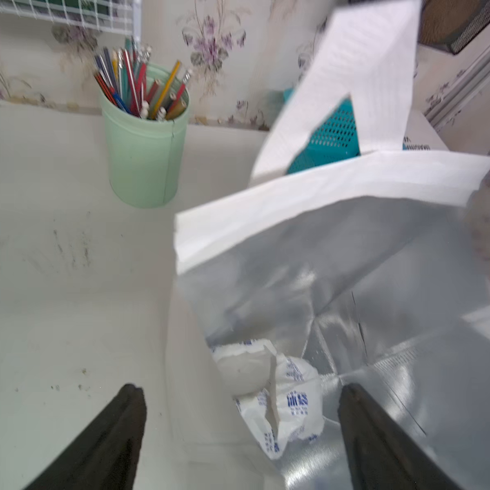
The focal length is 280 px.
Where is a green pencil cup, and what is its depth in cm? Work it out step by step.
Pixel: (144, 143)
Edge pixels: (107, 149), (183, 148)
Size in the image = √((183 - 107)² + (149 - 148)²) = 76 px
True size ≈ 9.6 cm
Depth = focal length · true size / size in the image = 280 · 9.6 / 76 = 35.4 cm
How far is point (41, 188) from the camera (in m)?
0.394
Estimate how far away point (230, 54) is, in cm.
51.3
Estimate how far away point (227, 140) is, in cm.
56.2
